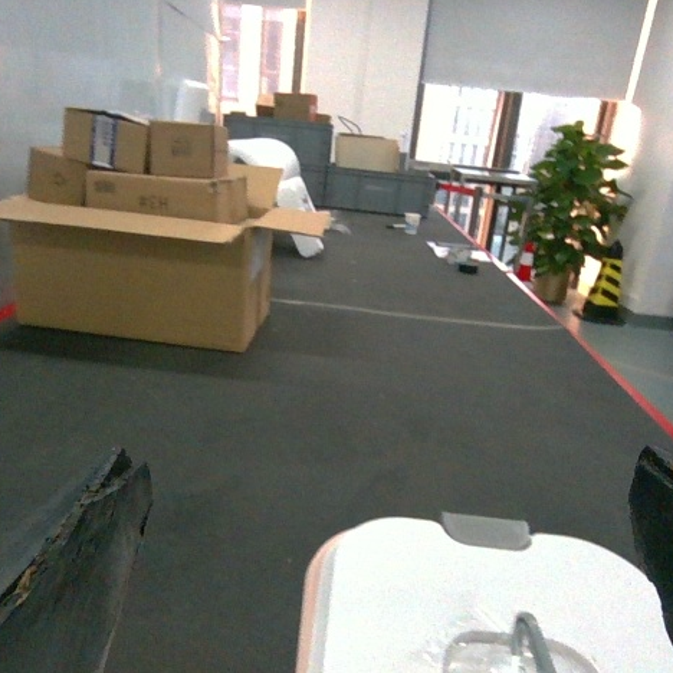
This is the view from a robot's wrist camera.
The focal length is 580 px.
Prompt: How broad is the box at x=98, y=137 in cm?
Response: 9.8

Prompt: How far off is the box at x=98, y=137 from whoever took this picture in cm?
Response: 105.7

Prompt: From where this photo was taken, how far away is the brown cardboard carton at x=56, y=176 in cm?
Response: 108.4

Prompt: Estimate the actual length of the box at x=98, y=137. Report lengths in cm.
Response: 15.3

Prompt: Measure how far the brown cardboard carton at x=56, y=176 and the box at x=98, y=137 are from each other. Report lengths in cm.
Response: 11.4

